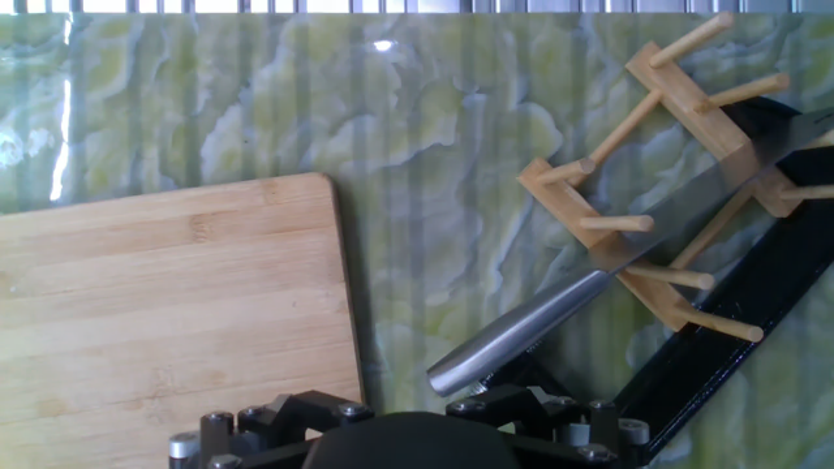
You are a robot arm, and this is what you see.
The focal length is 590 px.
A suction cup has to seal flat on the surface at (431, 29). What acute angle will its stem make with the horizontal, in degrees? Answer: 90°.
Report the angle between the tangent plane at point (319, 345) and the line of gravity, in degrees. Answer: 89°.
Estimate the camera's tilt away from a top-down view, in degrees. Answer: 1°.
